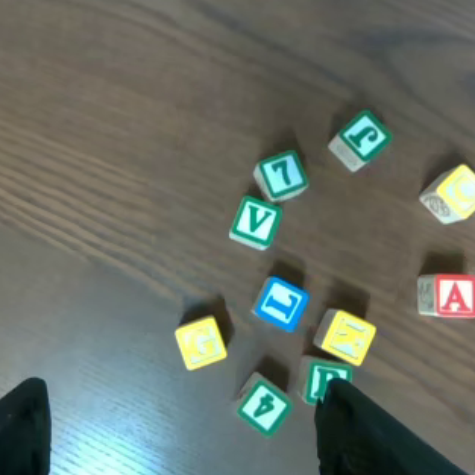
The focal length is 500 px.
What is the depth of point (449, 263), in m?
0.377
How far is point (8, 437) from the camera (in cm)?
7.4
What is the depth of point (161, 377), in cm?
37.9
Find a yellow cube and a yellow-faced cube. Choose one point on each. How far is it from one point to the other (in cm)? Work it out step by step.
Yellow cube: pixel (346, 333), depth ≈ 34.6 cm
Yellow-faced cube: pixel (198, 336), depth ≈ 35.1 cm
Difference in the image plane ≈ 10.4 cm
Depth difference = 35.1 − 34.6 = 0.5 cm
Distance = √(difference in the image plane² + depth difference²) = √(10.4² + 0.5²) = 10.4 cm
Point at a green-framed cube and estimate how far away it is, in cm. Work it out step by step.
Position in the image: (278, 172)
Edges: (259, 186), (303, 168)
Size in pixels = √((303 − 259)² + (186 − 168)²) = 48 px
Physical size ≈ 3.4 cm
Distance from the camera = focal length × physical size ÷ size in pixels = 500 × 3.4 ÷ 48 = 35.4 cm
